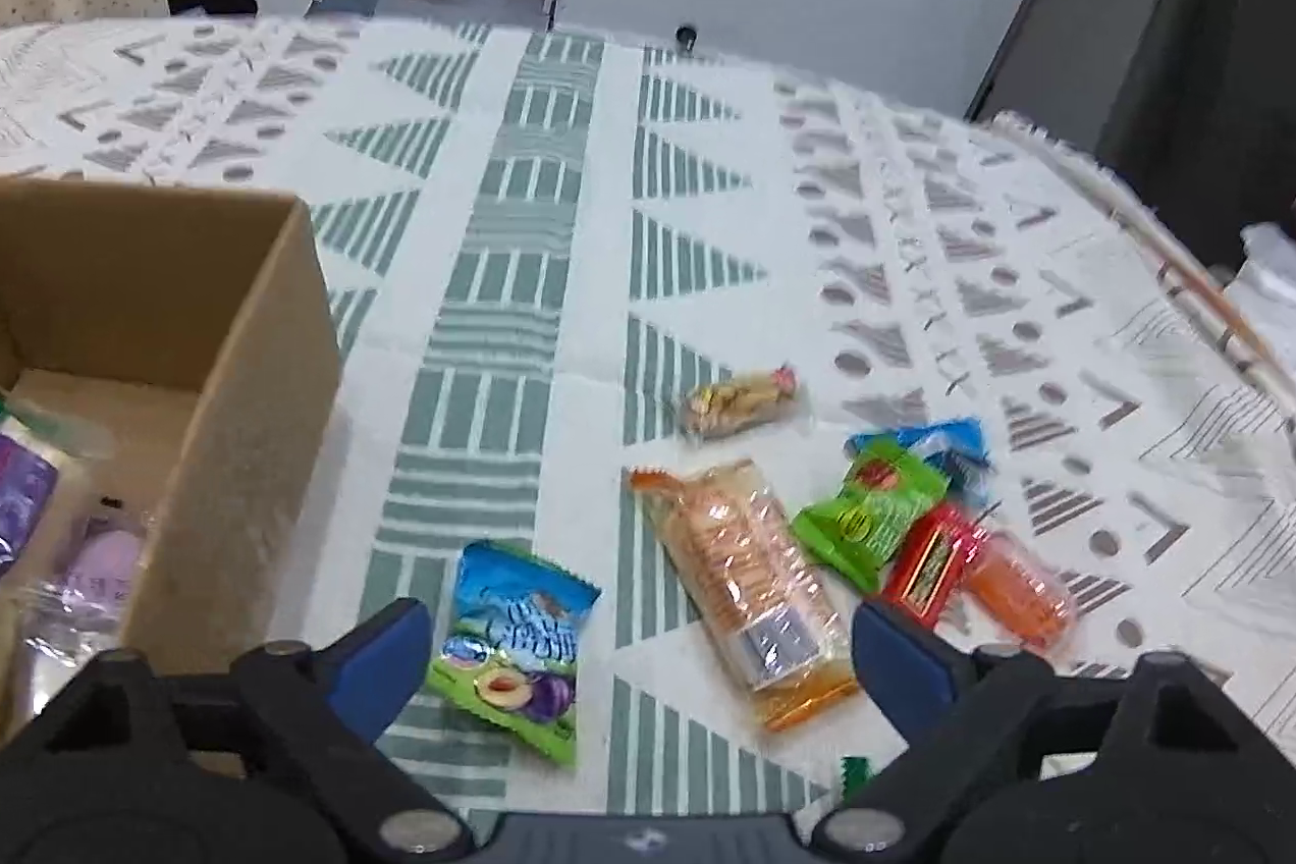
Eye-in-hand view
If the aim is to nudge the green snack packet at <854, 532> so it ends up nearer the blue snack packet at <508, 656>, should the gripper contact the green snack packet at <854, 532> on its right or left side from the camera's perspective?
=> right
I want a half-size crop that includes the green snack packet at <854, 532>. Which half do I discard, right or left?
=> left
